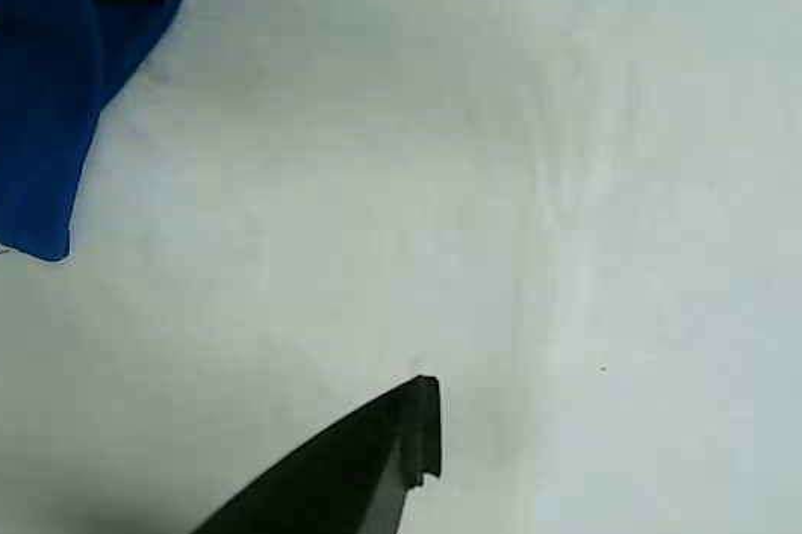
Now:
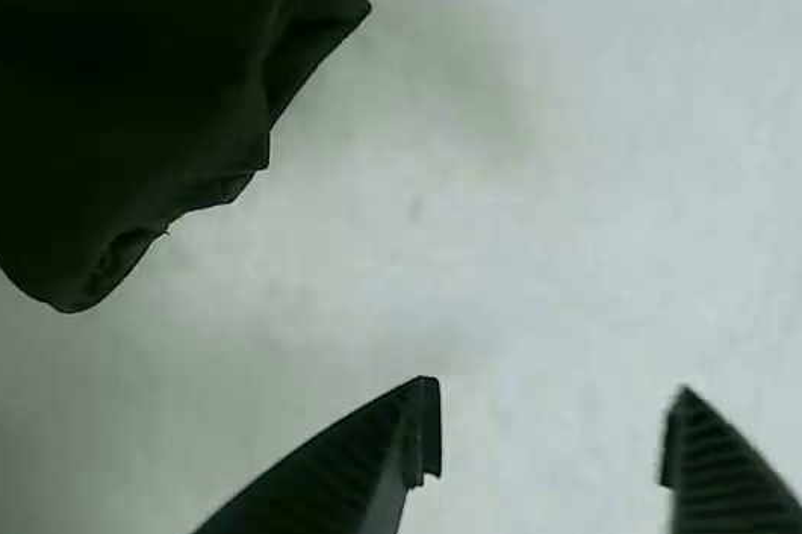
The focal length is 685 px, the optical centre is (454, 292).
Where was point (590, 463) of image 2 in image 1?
[492, 194]
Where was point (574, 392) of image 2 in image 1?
[450, 110]
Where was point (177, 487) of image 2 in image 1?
[98, 315]
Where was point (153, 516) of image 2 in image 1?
[85, 354]
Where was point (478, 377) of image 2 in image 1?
[348, 115]
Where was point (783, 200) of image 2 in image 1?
out of view
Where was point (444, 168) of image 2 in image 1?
out of view
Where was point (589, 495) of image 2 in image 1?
[502, 234]
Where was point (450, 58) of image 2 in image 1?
out of view
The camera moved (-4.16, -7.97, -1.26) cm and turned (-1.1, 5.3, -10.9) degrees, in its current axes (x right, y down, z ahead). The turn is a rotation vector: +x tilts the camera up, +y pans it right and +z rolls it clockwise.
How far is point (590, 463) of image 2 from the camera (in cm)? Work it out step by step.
Match in image 1: (492, 194)
Lens distortion: small
With the camera's turn undone = (492, 194) rotated by (1.1, -5.3, 10.9) degrees = (448, 184)
Parallax in y = 184 - 463 = -279 px
Pixels from centre = 184 - 292 = -108 px
Depth = (focal length * move down - pixels from centre * move ahead) / parallax = (685 * (-7.97) - (-108) * (-1.26)) / (-279) = (-5459.45 - 136.08) / (-279) = -5595.53 / (-279) = 20.1 cm
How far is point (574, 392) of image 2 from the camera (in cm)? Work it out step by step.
Match in image 1: (450, 110)
Lens distortion: small
With the camera's turn undone = (450, 110) rotated by (1.1, -5.3, 10.9) degrees = (423, 92)
Parallax in y = 92 - 392 = -300 px
Pixels from centre = 92 - 292 = -200 px
Depth = (focal length * move down - pixels from centre * move ahead) / parallax = (685 * (-7.97) - (-200) * (-1.26)) / (-300) = (-5459.45 - 252) / (-300) = -5711.45 / (-300) = 19.0 cm
